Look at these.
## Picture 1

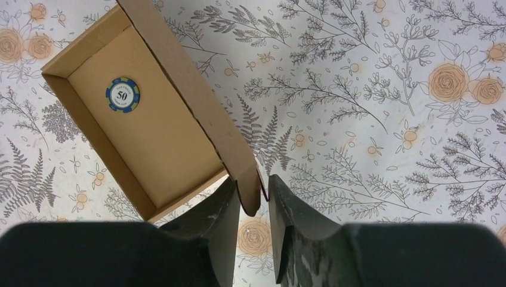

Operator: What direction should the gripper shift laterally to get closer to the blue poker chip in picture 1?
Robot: Left.
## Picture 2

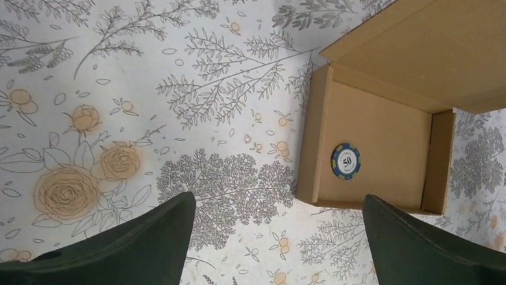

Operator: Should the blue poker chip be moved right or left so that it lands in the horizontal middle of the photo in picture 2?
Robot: Left.
